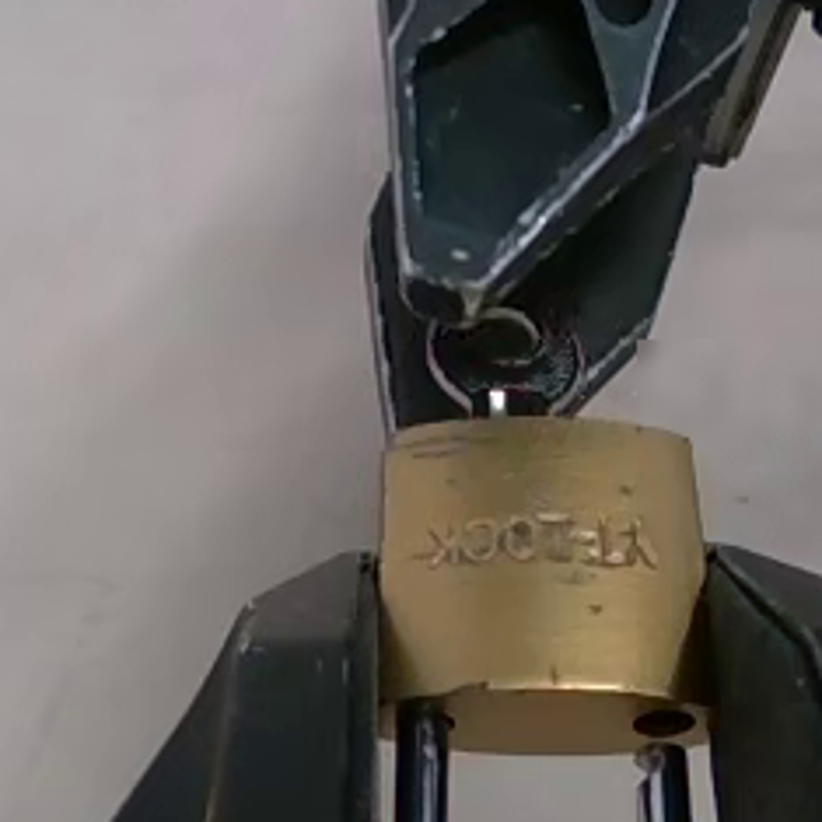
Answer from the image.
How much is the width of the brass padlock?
0.022 m
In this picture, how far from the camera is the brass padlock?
0.091 m
